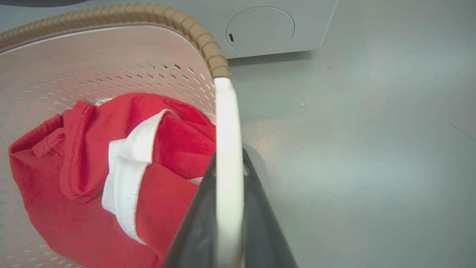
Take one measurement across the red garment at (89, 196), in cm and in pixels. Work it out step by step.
Physical span ~ 17.8 cm
Opposite edges: (62, 255), (138, 93)
Span in the image = sqrt((138 - 62)**2 + (255 - 93)**2) = 179 px
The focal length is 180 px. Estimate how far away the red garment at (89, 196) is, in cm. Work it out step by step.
Distance from the camera = focal length * physical span / span in the image = 180 * 17.8 / 179 = 17.9 cm
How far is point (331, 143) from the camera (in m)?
0.210
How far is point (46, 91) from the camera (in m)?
0.195
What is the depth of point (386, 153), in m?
0.196
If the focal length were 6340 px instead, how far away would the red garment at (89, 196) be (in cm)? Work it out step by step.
Distance from the camera = focal length * physical span / span in the image = 6340 * 17.8 / 179 = 630.5 cm
